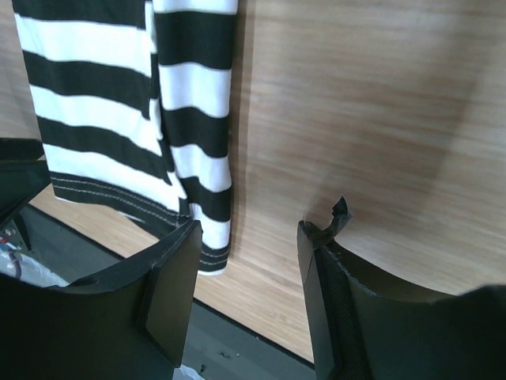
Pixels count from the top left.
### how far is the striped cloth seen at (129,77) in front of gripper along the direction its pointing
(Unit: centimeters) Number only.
5.9

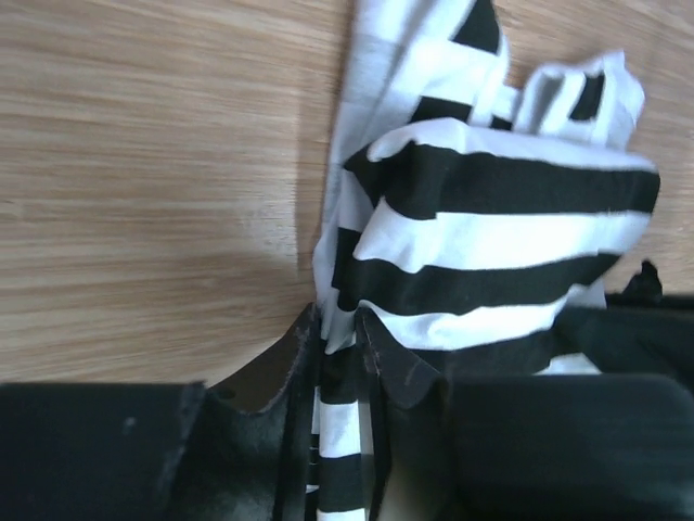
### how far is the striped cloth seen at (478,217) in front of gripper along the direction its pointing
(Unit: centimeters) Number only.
2.6

